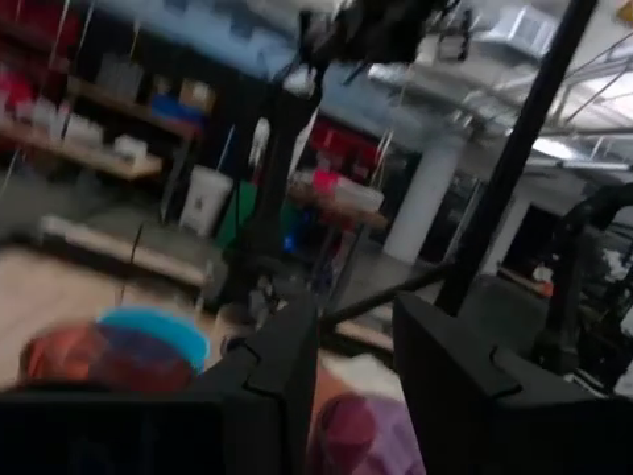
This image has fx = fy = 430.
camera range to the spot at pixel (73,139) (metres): 2.19
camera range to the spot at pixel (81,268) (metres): 0.71
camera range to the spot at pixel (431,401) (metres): 0.08
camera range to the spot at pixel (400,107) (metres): 5.46
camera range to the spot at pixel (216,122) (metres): 4.87
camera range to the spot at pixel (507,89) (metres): 4.84
